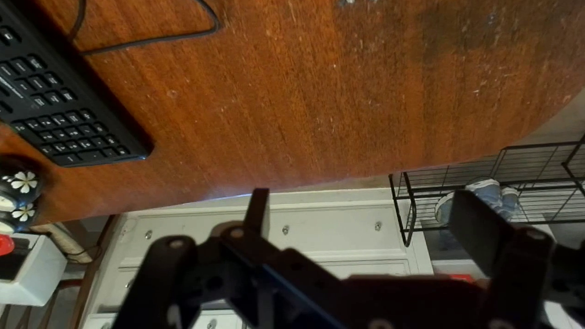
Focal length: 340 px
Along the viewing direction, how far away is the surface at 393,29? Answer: Depth: 0.304 meters.
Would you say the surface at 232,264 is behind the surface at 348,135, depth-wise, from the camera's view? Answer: No
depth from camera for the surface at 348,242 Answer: That's 1.590 meters.
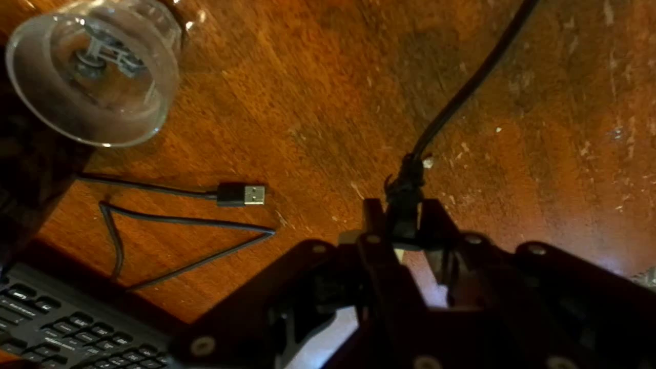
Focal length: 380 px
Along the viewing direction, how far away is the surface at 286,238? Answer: Depth: 0.285 meters.
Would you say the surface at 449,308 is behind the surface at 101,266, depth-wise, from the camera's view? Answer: No
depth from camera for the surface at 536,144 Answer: That's 0.248 meters.
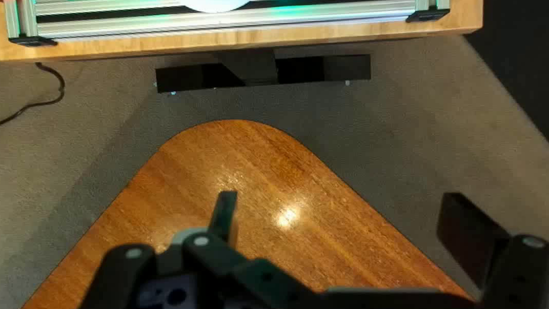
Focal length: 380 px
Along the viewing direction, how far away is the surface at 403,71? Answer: Depth: 1.312 meters.
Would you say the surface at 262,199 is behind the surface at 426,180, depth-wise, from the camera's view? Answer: No
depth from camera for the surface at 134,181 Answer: That's 0.485 meters.
